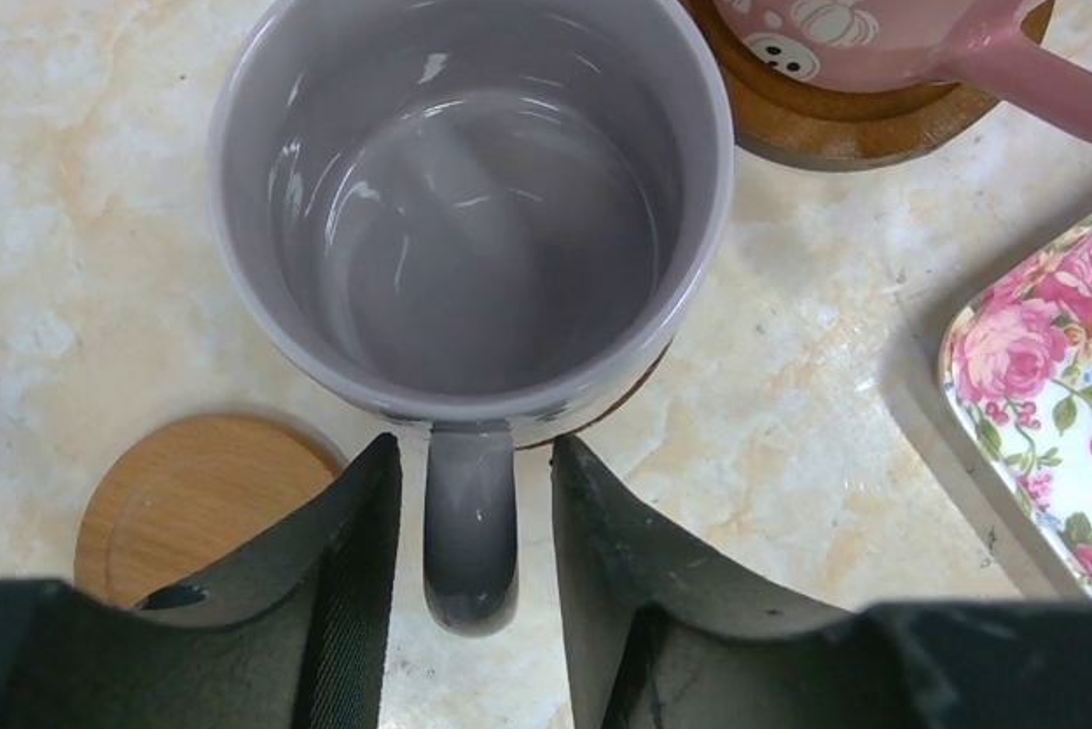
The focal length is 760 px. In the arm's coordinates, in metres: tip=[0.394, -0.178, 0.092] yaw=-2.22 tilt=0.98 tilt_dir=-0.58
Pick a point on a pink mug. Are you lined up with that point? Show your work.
Pink mug: pixel (872, 14)
Going straight down, the gripper lands at: (475, 454)
Error right in the image ~ 0.086 m
Error up in the image ~ 0.094 m
Image right, in the arm's axes = (cos(yaw), sin(yaw)) = (cos(-2.22), sin(-2.22)) = (-0.605, -0.797)
Image up, in the arm's axes = (-sin(yaw), cos(yaw)) = (0.797, -0.605)
Move = error right * image right + error up * image up = 0.086 * (-0.605, -0.797) + 0.094 * (0.797, -0.605) = (0.023, -0.125) m
New position = tip + move = (0.394, -0.178) + (0.023, -0.125) = (0.417, -0.303) m
Distance to move = sqrt(0.023**2 + (-0.125)**2) = 0.127 m
Lined up (within 0.02 m)? 0.127 >= 0.02, so no
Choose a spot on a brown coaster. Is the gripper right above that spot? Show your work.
Brown coaster: pixel (224, 471)
Going straight down, the gripper lands at: (475, 454)
Error right in the image ~ -0.081 m
Error up in the image ~ -0.006 m
Image right, in the arm's axes = (cos(yaw), sin(yaw)) = (cos(-2.22), sin(-2.22)) = (-0.605, -0.797)
Image up, in the arm's axes = (-sin(yaw), cos(yaw)) = (0.797, -0.605)
Move = error right * image right + error up * image up = -0.081 * (-0.605, -0.797) + (-0.006) * (0.797, -0.605) = (0.044, 0.068) m
New position = tip + move = (0.394, -0.178) + (0.044, 0.068) = (0.438, -0.110) m
Distance to move = sqrt(0.044**2 + 0.068**2) = 0.081 m
Lined up (within 0.02 m)? 0.081 >= 0.02, so no
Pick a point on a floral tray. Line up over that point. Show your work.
Floral tray: pixel (1071, 348)
Going straight down, the gripper lands at: (475, 454)
Error right in the image ~ 0.159 m
Error up in the image ~ 0.028 m
Image right, in the arm's axes = (cos(yaw), sin(yaw)) = (cos(-2.22), sin(-2.22)) = (-0.605, -0.797)
Image up, in the arm's axes = (-sin(yaw), cos(yaw)) = (0.797, -0.605)
Move = error right * image right + error up * image up = 0.159 * (-0.605, -0.797) + 0.028 * (0.797, -0.605) = (-0.074, -0.144) m
New position = tip + move = (0.394, -0.178) + (-0.074, -0.144) = (0.320, -0.322) m
Distance to move = sqrt((-0.074)**2 + (-0.144)**2) = 0.162 m
Lined up already (within 0.02 m)? 0.162 >= 0.02, so no
